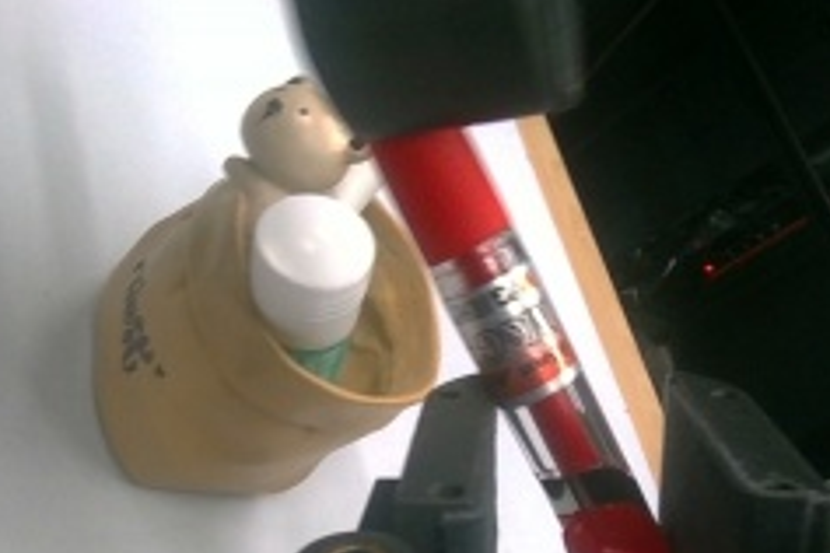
Edge to edge, how wide is the white-capped tube?
A. 4.0 centimetres
B. 2.6 centimetres
B
Compute the depth of the beige bear-shaped pouch in camera coordinates.
A. 9.3 centimetres
B. 36.8 centimetres
C. 18.5 centimetres
C
what's the real distance the white-capped tube @ (309, 267) to the beige bear-shaped pouch @ (215, 390)
A. 4.7 centimetres
B. 15.4 centimetres
C. 8.5 centimetres
A
